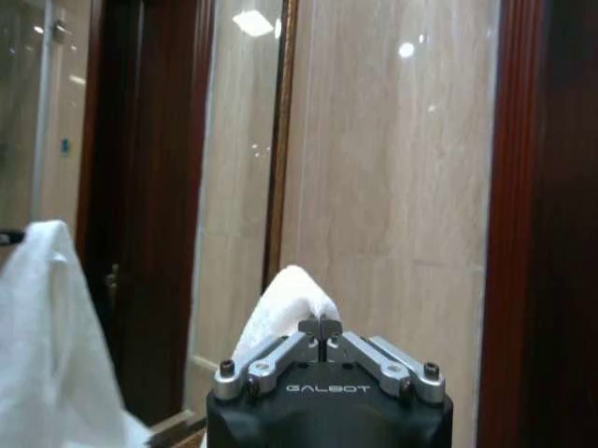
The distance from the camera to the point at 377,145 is 64.9 cm.
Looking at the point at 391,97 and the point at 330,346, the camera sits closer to the point at 330,346.
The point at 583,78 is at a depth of 52.2 cm.
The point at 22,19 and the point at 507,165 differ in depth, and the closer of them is the point at 507,165.
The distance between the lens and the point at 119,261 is 127.4 cm.
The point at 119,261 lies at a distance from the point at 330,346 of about 136.7 cm.
